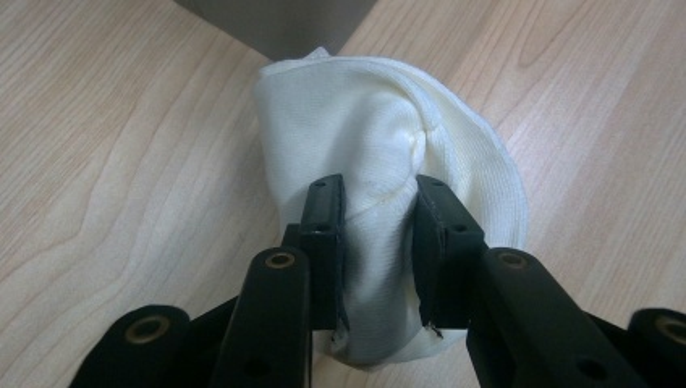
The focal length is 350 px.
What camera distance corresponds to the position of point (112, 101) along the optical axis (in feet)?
0.495

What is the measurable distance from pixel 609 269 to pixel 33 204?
0.801ft

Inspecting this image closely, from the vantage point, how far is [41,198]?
0.144 metres

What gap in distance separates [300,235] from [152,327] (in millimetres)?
32

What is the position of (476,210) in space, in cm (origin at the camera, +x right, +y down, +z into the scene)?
(4.0, 0.5, 10.6)

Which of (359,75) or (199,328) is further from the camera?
(359,75)

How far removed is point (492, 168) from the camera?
4.10 inches

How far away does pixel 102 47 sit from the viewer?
0.154 metres

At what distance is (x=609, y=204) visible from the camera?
0.154m

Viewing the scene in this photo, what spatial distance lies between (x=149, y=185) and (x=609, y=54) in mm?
216

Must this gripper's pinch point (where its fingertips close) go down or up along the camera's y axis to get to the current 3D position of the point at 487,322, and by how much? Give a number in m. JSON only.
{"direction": "down", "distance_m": 0.023}

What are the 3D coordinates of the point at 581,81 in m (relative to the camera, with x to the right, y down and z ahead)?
(0.111, -0.052, 0.162)

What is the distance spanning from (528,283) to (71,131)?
17.7 cm

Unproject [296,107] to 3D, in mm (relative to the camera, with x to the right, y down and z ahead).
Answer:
(-16, -30, 121)

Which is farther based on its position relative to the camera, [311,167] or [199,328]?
[311,167]

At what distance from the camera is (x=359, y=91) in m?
0.111

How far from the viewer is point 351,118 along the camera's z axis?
110mm

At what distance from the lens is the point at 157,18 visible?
15.7 cm

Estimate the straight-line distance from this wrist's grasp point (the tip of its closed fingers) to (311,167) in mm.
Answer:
24

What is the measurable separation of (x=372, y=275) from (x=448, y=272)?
0.023 m

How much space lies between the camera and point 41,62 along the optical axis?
0.152 metres

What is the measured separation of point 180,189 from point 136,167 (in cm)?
2.1

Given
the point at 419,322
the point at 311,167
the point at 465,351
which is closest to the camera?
the point at 419,322

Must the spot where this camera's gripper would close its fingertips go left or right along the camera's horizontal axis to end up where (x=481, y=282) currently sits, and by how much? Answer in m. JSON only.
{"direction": "right", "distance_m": 0.018}

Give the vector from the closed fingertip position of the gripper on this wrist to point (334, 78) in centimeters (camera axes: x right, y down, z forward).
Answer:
(-1.3, -4.0, 0.3)

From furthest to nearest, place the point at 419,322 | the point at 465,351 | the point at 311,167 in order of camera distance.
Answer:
1. the point at 465,351
2. the point at 311,167
3. the point at 419,322

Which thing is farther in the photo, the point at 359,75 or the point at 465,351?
the point at 465,351
